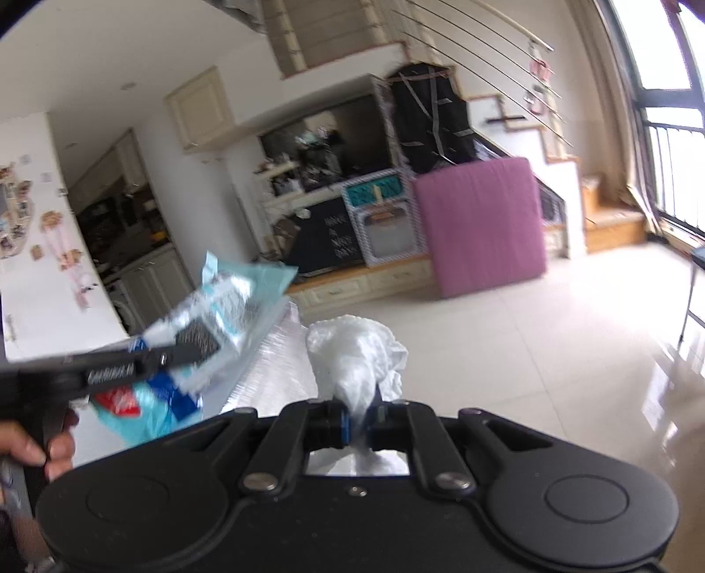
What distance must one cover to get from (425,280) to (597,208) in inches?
58.80

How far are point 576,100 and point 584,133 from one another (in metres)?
0.271

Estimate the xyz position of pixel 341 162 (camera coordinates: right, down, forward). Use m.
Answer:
(-0.134, -1.003, 2.176)

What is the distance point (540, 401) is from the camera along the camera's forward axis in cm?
107.2

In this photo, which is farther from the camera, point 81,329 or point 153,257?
point 153,257

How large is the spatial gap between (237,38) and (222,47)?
4.52 inches

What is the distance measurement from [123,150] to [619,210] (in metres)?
3.956

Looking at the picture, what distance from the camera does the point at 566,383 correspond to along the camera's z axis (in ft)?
3.571

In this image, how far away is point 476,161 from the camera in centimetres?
168.8

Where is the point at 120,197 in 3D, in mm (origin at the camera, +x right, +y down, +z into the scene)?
(-2559, -1138, 2675)

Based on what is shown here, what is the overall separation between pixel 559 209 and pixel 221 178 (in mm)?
2515

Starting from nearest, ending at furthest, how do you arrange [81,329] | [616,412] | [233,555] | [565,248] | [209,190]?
[233,555]
[616,412]
[81,329]
[565,248]
[209,190]

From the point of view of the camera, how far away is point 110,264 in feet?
9.116

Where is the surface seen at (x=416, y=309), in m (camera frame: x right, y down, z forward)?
(0.343, 0.033, 1.995)

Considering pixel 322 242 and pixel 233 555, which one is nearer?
pixel 233 555

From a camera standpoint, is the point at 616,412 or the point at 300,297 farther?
the point at 300,297

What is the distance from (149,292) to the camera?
2577mm

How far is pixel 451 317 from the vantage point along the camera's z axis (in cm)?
179.0

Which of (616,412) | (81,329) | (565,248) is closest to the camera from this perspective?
(616,412)

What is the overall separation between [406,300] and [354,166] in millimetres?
1050

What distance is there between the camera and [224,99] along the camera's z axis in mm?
1713

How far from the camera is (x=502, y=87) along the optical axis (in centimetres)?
150.5

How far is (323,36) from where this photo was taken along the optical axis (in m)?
1.523
